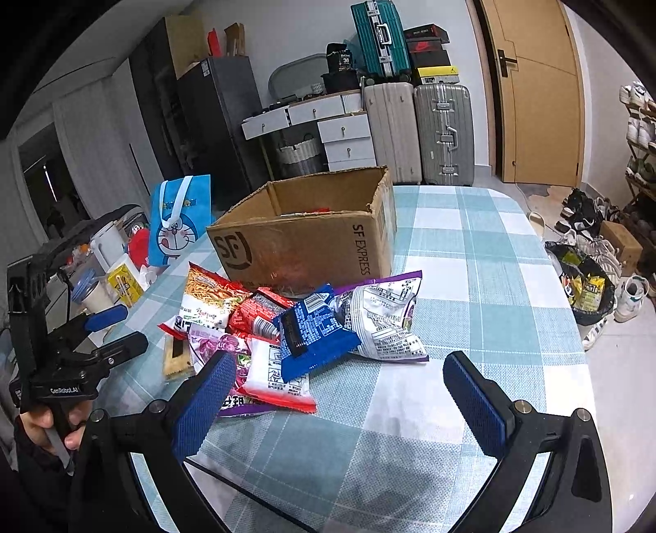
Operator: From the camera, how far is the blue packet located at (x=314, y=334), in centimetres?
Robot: 20.5
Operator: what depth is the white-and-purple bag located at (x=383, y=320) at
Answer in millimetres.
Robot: 213
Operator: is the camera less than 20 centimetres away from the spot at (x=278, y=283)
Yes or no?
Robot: No
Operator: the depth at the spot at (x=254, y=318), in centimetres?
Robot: 26.5
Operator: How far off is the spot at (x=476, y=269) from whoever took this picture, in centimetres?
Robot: 29.7
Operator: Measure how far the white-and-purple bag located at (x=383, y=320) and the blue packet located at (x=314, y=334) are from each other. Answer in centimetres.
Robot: 6.1
